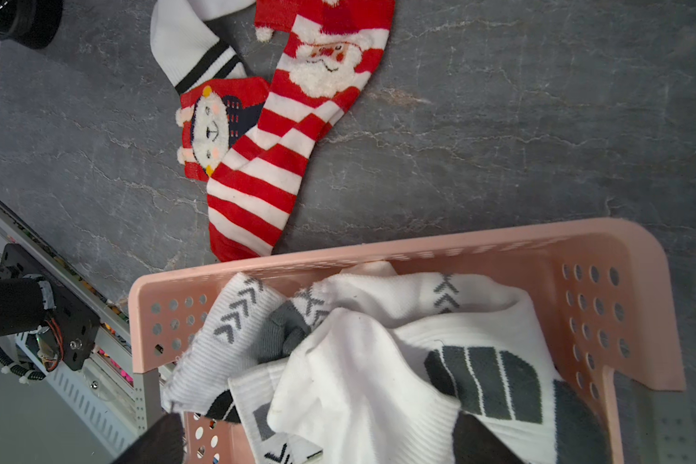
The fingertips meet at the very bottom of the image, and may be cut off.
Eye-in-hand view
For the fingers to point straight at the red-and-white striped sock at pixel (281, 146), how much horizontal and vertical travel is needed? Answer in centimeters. left 2.9 cm, then up 5.0 cm
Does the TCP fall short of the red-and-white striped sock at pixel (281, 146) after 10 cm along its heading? yes
